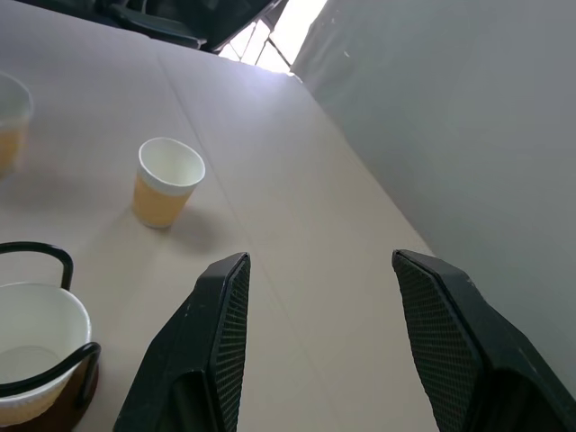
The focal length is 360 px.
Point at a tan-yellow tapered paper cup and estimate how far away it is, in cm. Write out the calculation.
Position in the image: (171, 168)
Opposite edges: (136, 215), (184, 144)
Apparent span = √((184 − 136)² + (215 − 144)²) = 86 px
Physical span ≈ 10.0 cm
Depth = focal length × physical span ÷ apparent span = 360 × 10.0 ÷ 86 = 41.9 cm
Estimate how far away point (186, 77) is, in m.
0.687
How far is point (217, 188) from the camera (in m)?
0.520
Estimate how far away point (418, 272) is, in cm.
8.7
